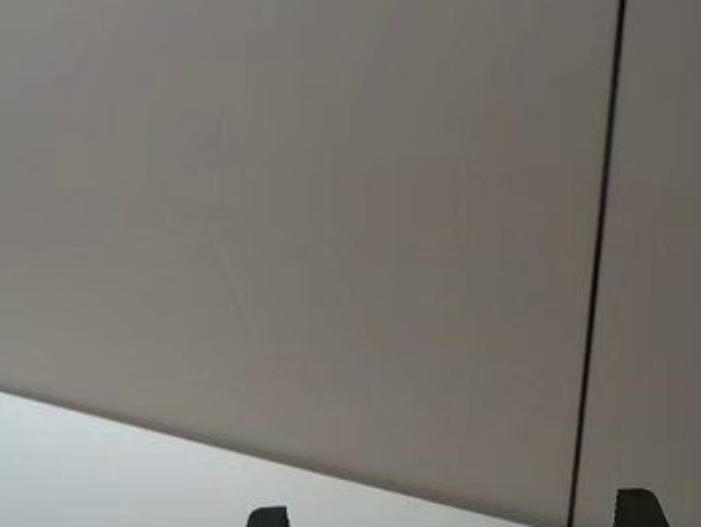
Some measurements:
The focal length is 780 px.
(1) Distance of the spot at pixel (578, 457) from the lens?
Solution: 51.7 cm
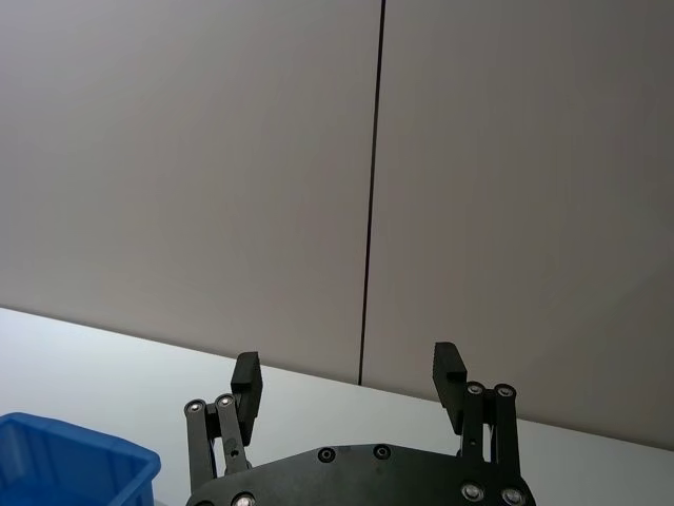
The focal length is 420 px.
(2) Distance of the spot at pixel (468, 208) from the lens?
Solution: 46.9 cm
